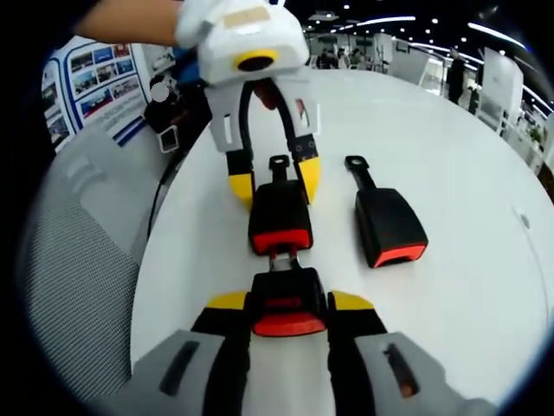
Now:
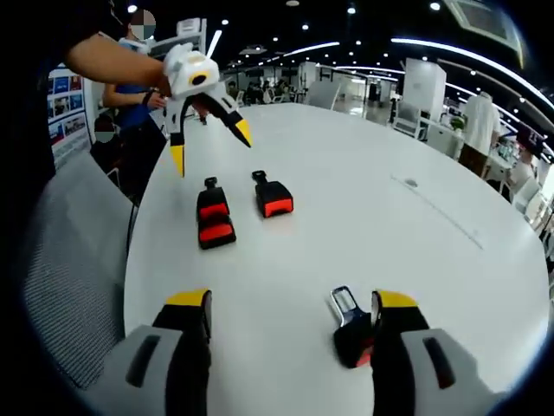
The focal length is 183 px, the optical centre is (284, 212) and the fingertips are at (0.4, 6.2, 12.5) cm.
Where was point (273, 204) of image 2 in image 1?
[394, 252]
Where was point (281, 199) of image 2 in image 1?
[409, 245]
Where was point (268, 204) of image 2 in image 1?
[386, 250]
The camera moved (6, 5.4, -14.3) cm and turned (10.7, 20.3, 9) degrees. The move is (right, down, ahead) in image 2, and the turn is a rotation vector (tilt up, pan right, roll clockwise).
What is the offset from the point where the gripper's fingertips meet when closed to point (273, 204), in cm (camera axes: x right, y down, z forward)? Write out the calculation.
Same point in image 1: (394, 252)
Lens distortion: large, but it mostly cancels out here
Corrected for the turn = (394, 252) rotated by (-10.7, -20.3, -9) degrees = (328, 270)
Shift in y = 270 - 204 = 66 px
Pixels from centre = 270 - 212 = 58 px
Depth = (focal length * move down - pixels from centre * move ahead) / shift = (183 * 5.4 - 58 * (-14.3)) / 66 = (988.2 - (-829.4)) / 66 = 1817.6 / 66 = 27.5 cm
Right of the camera = (x - centre x) * depth / focal length = (273 - 284) * 27.5 / 183 = -1.7 cm
Down from the camera = (y - centre y) * depth / focal length = (204 - 212) * 27.5 / 183 = -1.2 cm
Offset = (right, down, depth) - fingertips = (-1.7, -1.2, 27.5) - (0.4, 6.2, 12.5) = (-2.1, -7.4, 15.0) cm
Is that point where the fingertips would close? no
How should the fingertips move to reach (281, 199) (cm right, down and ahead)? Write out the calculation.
Same point in image 1: (409, 245)
Lens distortion: large, but it mostly cancels out here
Corrected for the turn = (409, 245) rotated by (-10.7, -20.3, -9) degrees = (338, 261)
Shift in y = 261 - 199 = 62 px
Pixels from centre = 261 - 212 = 49 px
Depth = (focal length * move down - pixels from centre * move ahead) / shift = (183 * 5.4 - 49 * (-14.3)) / 62 = (988.2 - (-700.7)) / 62 = 1688.9 / 62 = 27.2 cm
Right of the camera = (x - centre x) * depth / focal length = (281 - 284) * 27.2 / 183 = -0.4 cm
Down from the camera = (y - centre y) * depth / focal length = (199 - 212) * 27.2 / 183 = -1.9 cm
Offset = (right, down, depth) - fingertips = (-0.4, -1.9, 27.2) - (0.4, 6.2, 12.5) = (-0.8, -8.1, 14.7) cm
Is that point where the fingertips would close? no
